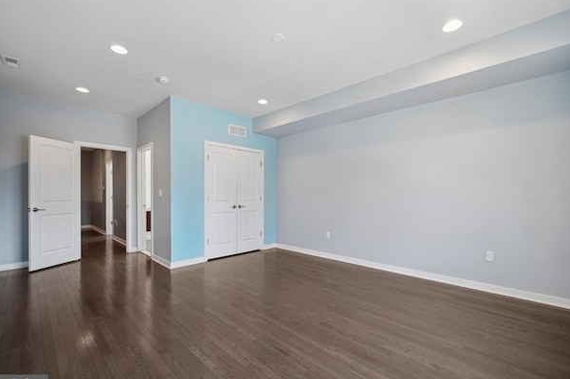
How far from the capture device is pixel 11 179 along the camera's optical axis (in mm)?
4361

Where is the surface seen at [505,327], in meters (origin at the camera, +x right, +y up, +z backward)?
(2.01, -1.26, -2.40)

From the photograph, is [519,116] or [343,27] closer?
[343,27]

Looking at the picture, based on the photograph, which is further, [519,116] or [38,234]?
[38,234]

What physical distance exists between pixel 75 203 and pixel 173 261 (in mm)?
2114

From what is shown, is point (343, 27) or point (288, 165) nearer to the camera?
point (343, 27)

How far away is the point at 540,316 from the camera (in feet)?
8.57

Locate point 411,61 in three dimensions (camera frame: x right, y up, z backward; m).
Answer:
(1.50, 1.52, -3.17)

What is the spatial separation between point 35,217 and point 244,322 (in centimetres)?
397

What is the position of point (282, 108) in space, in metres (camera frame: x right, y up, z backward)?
(-0.04, 1.49, -4.97)

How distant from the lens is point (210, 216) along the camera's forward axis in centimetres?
492

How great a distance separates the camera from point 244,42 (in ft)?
9.26

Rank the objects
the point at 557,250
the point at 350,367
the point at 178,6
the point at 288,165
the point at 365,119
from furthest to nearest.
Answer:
1. the point at 288,165
2. the point at 365,119
3. the point at 557,250
4. the point at 178,6
5. the point at 350,367

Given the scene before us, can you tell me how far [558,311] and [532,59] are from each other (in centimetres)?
256

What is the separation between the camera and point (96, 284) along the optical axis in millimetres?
3593

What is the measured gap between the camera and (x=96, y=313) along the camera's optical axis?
8.91 ft

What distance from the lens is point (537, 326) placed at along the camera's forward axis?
7.91ft

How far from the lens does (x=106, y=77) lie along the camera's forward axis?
365 cm

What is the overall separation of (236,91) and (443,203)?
3.43 meters

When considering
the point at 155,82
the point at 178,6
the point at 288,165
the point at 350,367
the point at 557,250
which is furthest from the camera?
the point at 288,165

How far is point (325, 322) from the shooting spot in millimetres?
2507

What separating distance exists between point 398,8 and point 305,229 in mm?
4014

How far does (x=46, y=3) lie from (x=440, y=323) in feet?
14.6
